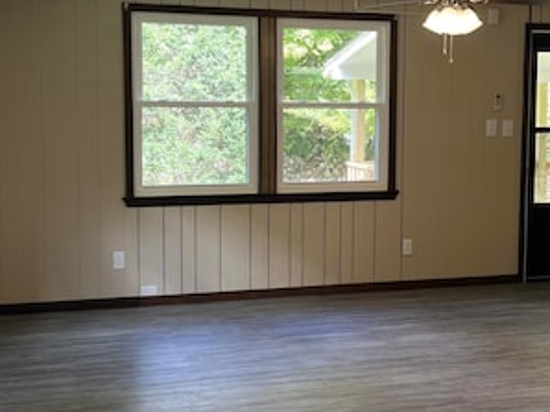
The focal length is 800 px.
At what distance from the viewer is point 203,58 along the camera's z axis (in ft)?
18.5

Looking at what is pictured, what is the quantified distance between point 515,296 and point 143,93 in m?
3.09

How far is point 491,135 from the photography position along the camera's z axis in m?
6.20

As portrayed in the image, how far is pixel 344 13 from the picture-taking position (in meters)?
5.80

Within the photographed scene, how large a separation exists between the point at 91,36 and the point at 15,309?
6.17ft

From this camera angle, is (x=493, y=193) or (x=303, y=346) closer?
(x=303, y=346)

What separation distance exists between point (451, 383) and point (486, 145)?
2.66m

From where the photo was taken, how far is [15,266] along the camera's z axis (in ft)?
18.0

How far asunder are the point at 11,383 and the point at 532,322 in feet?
10.4

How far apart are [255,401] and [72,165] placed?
2.38 metres

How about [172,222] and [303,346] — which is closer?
[303,346]

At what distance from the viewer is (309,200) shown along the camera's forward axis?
5.90 metres

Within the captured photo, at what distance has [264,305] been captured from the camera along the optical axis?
571 centimetres

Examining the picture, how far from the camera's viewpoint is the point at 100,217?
18.2 feet

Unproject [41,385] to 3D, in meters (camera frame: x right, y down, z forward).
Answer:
(-1.15, 0.88, 4.13)

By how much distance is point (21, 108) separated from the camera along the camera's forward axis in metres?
5.35

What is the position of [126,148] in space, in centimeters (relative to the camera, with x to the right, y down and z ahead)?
(-100, -39, 553)

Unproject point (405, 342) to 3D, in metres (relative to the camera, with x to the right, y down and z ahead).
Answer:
(0.78, 0.81, 4.78)

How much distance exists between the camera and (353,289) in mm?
6083

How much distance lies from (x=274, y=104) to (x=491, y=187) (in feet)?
6.21

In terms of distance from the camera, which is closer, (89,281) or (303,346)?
(303,346)
